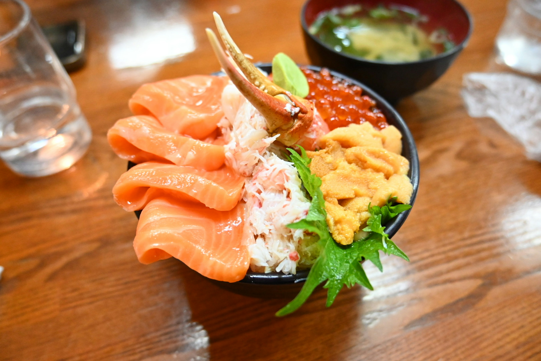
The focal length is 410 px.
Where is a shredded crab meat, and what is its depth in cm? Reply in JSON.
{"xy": [264, 184], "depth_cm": 21.9}
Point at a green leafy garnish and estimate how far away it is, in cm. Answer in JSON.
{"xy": [332, 252], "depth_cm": 19.9}
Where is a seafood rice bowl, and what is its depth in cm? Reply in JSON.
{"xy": [261, 173], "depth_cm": 21.9}
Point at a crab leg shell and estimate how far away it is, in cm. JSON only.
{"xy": [253, 92], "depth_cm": 20.3}
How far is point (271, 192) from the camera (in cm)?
21.6
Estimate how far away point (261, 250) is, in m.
0.205
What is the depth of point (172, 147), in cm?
23.2
